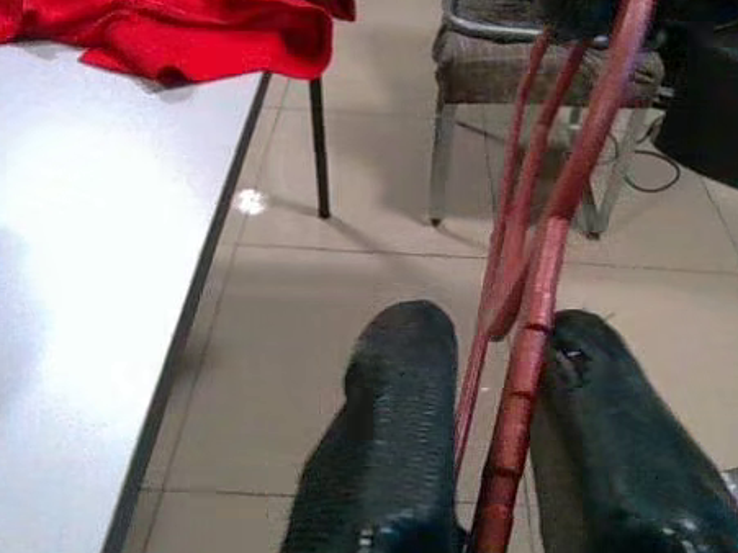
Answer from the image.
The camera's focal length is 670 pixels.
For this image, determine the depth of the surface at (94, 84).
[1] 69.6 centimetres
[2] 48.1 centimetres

[2] 48.1 centimetres

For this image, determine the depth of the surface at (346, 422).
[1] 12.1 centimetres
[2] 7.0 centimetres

[2] 7.0 centimetres

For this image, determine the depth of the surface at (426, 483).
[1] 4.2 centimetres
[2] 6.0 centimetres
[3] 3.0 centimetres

[2] 6.0 centimetres

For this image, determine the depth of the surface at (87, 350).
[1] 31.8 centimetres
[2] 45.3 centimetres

[1] 31.8 centimetres

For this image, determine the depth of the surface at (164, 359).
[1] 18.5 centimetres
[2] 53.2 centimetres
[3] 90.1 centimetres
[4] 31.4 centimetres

[4] 31.4 centimetres

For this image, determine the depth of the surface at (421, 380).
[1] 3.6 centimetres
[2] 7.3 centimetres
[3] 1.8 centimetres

[2] 7.3 centimetres

